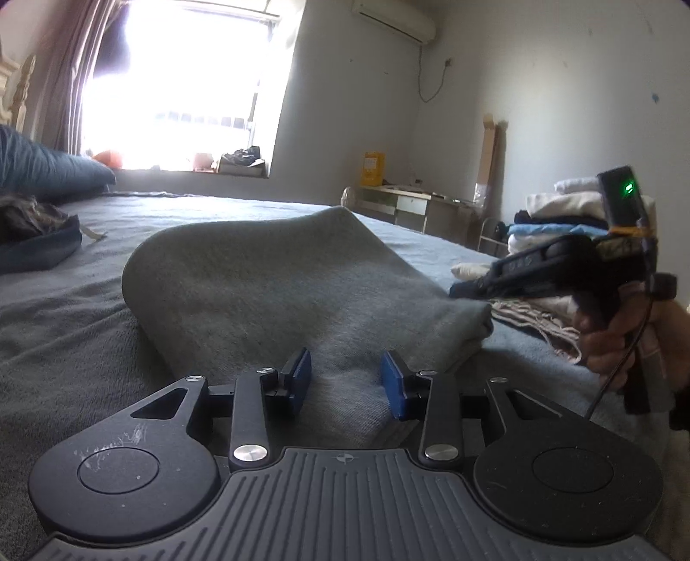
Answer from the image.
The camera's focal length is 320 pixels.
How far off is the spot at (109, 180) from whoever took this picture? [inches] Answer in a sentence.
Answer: The spot at (109, 180) sits 43.0 inches from the camera.
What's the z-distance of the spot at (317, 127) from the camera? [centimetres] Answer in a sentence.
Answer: The distance between the lens and the spot at (317, 127) is 219.0 centimetres.
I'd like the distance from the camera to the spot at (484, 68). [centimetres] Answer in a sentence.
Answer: From where the picture was taken, the spot at (484, 68) is about 189.6 centimetres away.
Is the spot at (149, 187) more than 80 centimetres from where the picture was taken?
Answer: Yes
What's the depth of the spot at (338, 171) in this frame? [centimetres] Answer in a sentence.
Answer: The spot at (338, 171) appears at a camera distance of 235.6 centimetres.
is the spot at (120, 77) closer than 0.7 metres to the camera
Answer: No
